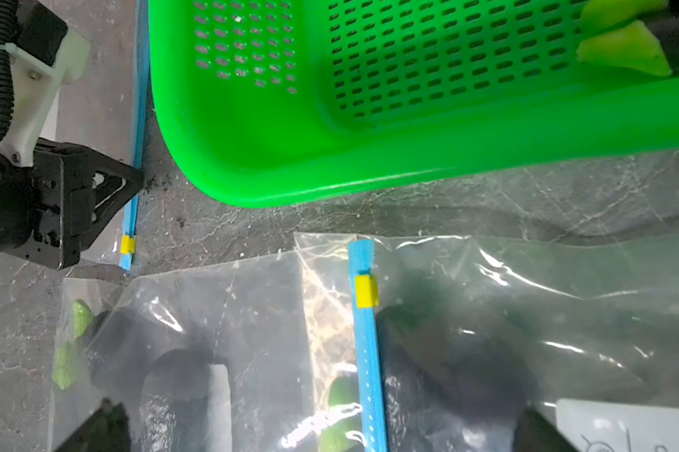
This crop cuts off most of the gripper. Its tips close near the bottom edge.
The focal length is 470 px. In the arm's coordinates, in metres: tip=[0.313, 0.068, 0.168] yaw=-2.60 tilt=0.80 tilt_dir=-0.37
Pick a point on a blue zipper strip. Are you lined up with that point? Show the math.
Blue zipper strip: at (360, 250)
Going straight down, the gripper lands at: (496, 320)
Error right in the picture ≈ -0.057 m
Error up in the picture ≈ 0.030 m
Picture right, in the arm's axes = (cos(yaw), sin(yaw)) = (cos(-2.60), sin(-2.60)) = (-0.857, -0.516)
Picture up, in the arm's axes = (-sin(yaw), cos(yaw)) = (0.516, -0.857)
Move = error right × picture right + error up × picture up = -0.057 × (-0.857, -0.516) + 0.030 × (0.516, -0.857) = (0.064, 0.004) m
Target = tip + move = (0.313, 0.068) + (0.064, 0.004) = (0.377, 0.072) m
Distance to move = √(0.064² + 0.004²) = 0.064 m
Lined up (within 0.02 m)? 0.064 ≥ 0.02, so no
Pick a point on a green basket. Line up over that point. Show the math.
Green basket: at (365, 49)
Going straight down, the gripper lands at: (496, 320)
Error right in the picture ≈ -0.067 m
Error up in the picture ≈ 0.136 m
Picture right, in the arm's axes = (cos(yaw), sin(yaw)) = (cos(-2.60), sin(-2.60)) = (-0.857, -0.516)
Picture up, in the arm's axes = (-sin(yaw), cos(yaw)) = (0.516, -0.857)
Move = error right × picture right + error up × picture up = -0.067 × (-0.857, -0.516) + 0.136 × (0.516, -0.857) = (0.128, -0.082) m
Target = tip + move = (0.313, 0.068) + (0.128, -0.082) = (0.441, -0.014) m
Distance to move = √(0.128² + (-0.082)²) = 0.152 m
Lined up already (within 0.02 m)? 0.152 ≥ 0.02, so no
